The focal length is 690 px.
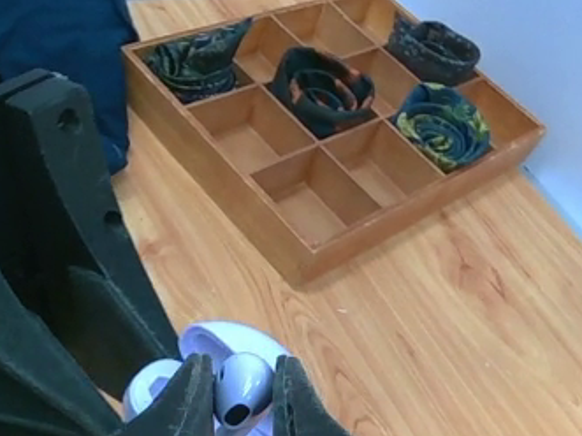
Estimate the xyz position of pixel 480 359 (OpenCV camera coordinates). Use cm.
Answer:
(15.4, 11.5, 54.9)

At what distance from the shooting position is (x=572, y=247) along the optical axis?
0.68m

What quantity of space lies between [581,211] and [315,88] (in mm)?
313

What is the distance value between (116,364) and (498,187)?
57.1cm

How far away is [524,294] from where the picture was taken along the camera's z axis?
61.4cm

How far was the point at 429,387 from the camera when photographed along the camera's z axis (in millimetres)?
515

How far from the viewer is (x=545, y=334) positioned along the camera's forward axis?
58.9 cm

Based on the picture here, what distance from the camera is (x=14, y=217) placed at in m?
0.20

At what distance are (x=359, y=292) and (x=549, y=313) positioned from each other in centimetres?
18.2

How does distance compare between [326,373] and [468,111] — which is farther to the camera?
[468,111]

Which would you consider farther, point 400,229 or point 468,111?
point 468,111

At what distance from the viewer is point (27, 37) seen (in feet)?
1.99

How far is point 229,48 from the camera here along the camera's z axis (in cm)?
59.6

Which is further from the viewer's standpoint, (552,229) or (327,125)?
(552,229)

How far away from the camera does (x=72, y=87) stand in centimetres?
19.1

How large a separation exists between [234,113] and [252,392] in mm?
513

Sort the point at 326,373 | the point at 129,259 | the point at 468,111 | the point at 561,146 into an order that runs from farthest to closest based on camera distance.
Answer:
1. the point at 561,146
2. the point at 468,111
3. the point at 326,373
4. the point at 129,259

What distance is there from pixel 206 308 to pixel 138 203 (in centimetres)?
11.3

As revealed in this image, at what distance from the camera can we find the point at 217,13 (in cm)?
77.8

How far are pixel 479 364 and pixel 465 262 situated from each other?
0.11 m

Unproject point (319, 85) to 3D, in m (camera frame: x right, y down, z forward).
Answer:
(0.025, -0.120, 0.639)

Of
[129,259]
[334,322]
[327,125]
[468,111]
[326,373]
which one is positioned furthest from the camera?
[468,111]

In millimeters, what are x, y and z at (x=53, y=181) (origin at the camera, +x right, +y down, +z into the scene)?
(-65, -10, 187)
